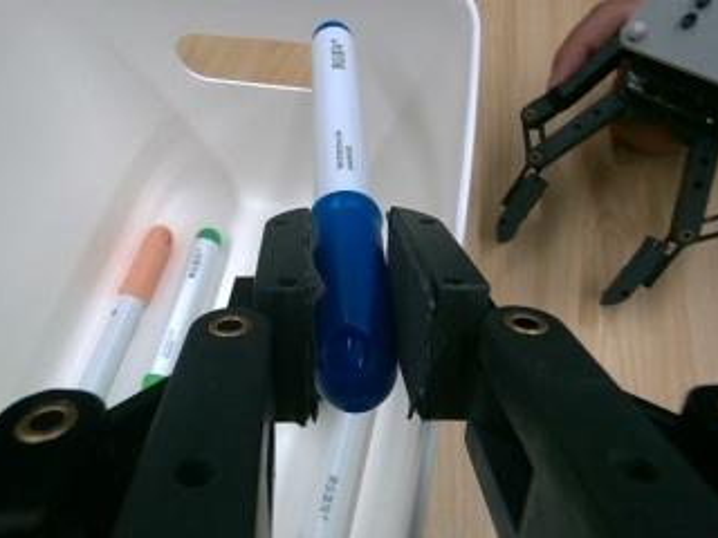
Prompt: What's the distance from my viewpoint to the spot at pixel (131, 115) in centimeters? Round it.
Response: 24 cm

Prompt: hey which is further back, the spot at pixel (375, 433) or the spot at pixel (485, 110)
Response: the spot at pixel (485, 110)

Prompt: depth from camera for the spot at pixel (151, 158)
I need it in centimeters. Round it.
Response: 27 cm

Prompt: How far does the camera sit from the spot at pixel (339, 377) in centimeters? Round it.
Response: 10 cm

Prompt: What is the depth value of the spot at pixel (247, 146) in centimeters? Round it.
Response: 26 cm

